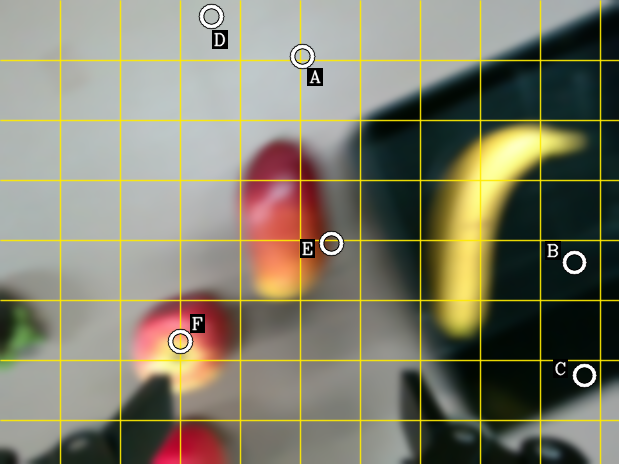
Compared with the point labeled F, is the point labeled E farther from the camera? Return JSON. {"estimate": true}
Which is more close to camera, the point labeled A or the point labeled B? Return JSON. {"estimate": "point labeled A"}
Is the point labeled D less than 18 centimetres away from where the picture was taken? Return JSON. {"estimate": false}
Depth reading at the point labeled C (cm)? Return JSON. {"estimate_cm": 28.3}
